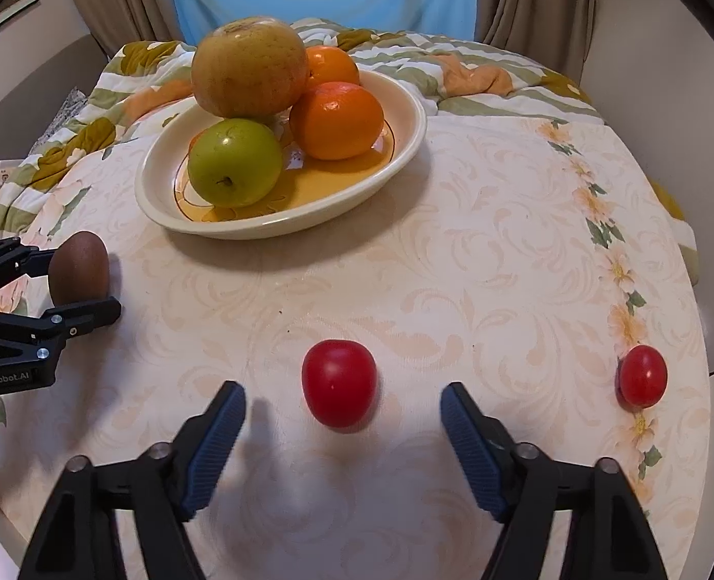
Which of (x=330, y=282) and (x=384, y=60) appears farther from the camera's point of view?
(x=384, y=60)

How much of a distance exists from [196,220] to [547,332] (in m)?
0.213

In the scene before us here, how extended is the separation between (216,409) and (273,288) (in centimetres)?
8.4

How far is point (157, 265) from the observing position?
0.559 ft

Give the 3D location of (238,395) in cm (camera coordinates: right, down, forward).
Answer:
(-4.0, 3.5, 9.7)

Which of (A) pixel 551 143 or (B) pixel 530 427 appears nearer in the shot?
(B) pixel 530 427

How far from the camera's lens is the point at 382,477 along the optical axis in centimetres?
11.3

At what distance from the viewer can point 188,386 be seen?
0.134 meters

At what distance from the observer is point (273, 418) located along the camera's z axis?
0.126 meters

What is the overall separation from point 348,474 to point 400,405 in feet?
0.122

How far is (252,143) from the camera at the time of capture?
144mm

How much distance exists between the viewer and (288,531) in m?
0.101

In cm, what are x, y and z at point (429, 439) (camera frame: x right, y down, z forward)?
(3.1, 6.3, 12.0)

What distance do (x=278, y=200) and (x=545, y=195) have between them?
0.180 m

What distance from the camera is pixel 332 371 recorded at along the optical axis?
0.112m

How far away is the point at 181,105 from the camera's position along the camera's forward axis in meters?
0.573

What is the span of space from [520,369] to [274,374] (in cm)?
11.6

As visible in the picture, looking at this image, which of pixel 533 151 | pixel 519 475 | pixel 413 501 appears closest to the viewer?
pixel 519 475

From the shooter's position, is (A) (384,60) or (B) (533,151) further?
(A) (384,60)

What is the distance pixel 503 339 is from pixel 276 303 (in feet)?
0.372

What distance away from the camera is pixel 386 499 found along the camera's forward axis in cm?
10.8

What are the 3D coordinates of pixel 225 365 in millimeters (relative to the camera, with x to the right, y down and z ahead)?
(-63, 36, 139)

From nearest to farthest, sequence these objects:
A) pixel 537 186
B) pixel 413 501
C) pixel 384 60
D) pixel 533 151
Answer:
1. pixel 413 501
2. pixel 537 186
3. pixel 533 151
4. pixel 384 60
